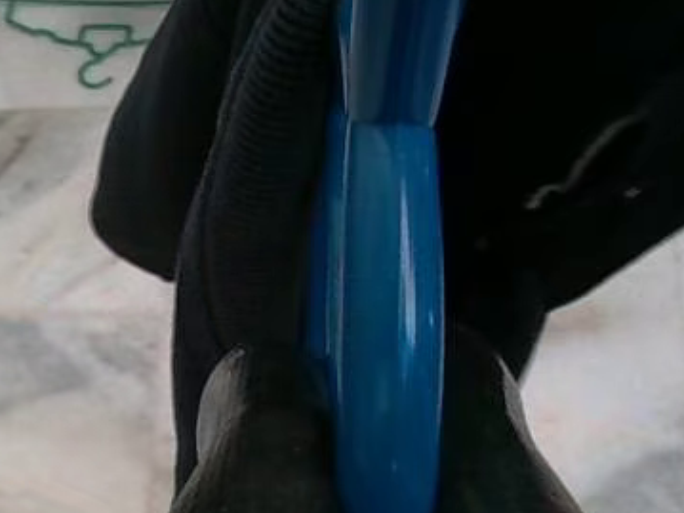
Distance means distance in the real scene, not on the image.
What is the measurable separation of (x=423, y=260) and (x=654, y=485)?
862 millimetres

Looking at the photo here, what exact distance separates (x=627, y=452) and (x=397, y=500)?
0.863 meters

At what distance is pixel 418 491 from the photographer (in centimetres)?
6.0

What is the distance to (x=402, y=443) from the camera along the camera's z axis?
60 mm

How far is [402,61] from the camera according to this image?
0.067m

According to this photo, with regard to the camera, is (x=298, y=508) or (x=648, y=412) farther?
(x=648, y=412)

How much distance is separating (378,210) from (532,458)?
25 mm

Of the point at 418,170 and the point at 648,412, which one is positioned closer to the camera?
the point at 418,170

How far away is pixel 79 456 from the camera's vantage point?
0.806 meters

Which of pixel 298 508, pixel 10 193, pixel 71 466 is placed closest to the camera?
pixel 298 508

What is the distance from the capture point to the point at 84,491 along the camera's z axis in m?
0.788

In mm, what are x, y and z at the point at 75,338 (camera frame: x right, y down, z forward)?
(-310, 95, 871)

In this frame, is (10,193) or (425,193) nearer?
(425,193)

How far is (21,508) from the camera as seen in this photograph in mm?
776

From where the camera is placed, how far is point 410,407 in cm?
6.1

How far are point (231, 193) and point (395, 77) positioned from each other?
0.171ft

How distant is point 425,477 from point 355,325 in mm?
14

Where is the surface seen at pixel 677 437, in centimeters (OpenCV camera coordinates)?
(37.0, 20.1, 85.2)

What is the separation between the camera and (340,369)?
0.209 feet

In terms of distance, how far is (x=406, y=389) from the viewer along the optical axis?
6.1 centimetres

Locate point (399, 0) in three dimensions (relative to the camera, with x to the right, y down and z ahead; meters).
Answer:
(0.005, -0.021, 0.067)

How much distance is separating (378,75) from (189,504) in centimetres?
4.0

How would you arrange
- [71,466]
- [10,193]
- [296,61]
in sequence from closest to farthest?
[296,61] < [71,466] < [10,193]
